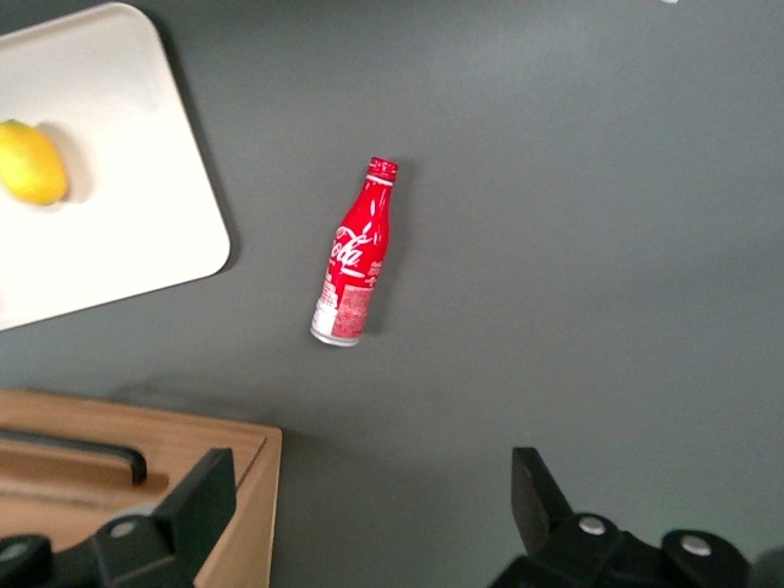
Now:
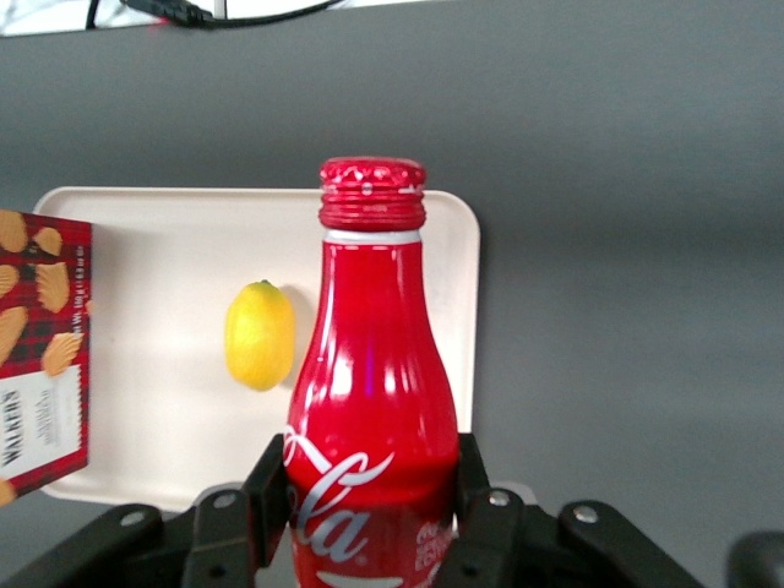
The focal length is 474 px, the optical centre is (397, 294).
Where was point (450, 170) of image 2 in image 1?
out of view
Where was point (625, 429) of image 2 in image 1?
[316, 148]
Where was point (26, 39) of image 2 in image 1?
out of view
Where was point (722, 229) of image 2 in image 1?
out of view
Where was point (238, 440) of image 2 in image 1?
[59, 255]
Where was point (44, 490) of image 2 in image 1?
out of view
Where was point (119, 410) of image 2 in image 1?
out of view
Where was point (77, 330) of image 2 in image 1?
out of view
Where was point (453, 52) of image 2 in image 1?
out of view
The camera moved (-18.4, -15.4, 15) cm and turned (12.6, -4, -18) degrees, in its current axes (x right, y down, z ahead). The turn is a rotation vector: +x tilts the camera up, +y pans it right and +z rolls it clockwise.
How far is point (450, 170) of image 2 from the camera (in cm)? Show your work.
In image 1: out of view, so can't triangulate
Estimated depth ≈ 36.4 cm
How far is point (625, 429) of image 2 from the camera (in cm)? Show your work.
In image 1: (316, 148)
Lens distortion: small
Without the rotation = (316, 148) rotated by (-12.6, 4, 18) degrees = (383, 244)
Shift in x = 383 - 625 = -242 px
Pixels from centre = 383 - 397 = -14 px
Depth = (focal length * move right - pixels from centre * move ahead) / shift = (474 * (-18.4) - (-14) * 15) / (-242) = (-8721.6 - (-210)) / (-242) = -8511.6 / (-242) = 35.2 cm
